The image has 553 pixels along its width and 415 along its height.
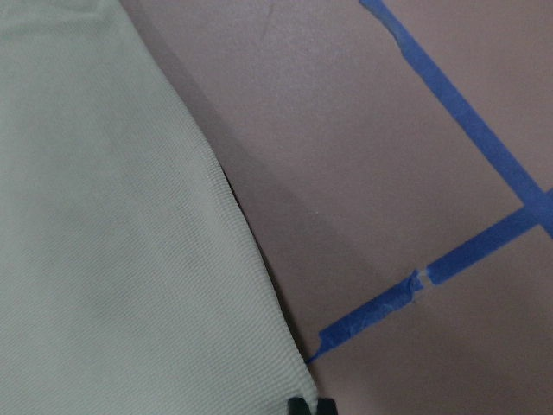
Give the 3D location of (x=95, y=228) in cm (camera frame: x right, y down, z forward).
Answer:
(-10.7, 1.3, 23.4)

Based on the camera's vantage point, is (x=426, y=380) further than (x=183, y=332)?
No

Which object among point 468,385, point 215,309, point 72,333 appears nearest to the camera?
point 468,385

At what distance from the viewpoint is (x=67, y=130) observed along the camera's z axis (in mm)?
253

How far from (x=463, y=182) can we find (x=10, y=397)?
0.273 m

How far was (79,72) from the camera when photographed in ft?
0.851

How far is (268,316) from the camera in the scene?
7.44 inches

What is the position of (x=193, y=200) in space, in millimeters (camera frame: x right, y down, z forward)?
(-46, -3, 219)

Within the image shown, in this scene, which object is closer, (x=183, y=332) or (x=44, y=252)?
(x=183, y=332)

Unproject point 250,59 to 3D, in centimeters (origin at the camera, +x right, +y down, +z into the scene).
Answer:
(-1.6, -8.5, 23.2)

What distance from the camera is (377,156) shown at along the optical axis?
0.663 ft

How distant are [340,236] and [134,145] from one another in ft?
0.434

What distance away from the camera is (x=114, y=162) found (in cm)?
23.9

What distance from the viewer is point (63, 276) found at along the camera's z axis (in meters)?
0.234

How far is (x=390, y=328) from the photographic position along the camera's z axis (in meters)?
0.185

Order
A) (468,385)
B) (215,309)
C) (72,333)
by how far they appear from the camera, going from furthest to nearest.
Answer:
1. (72,333)
2. (215,309)
3. (468,385)

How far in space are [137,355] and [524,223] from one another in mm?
200

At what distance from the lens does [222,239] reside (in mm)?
208

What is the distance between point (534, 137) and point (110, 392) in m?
0.247

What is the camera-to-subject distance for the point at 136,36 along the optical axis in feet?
0.822

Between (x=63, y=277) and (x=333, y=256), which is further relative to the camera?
(x=63, y=277)

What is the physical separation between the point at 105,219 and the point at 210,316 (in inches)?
3.46

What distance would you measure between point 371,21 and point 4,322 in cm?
27.5
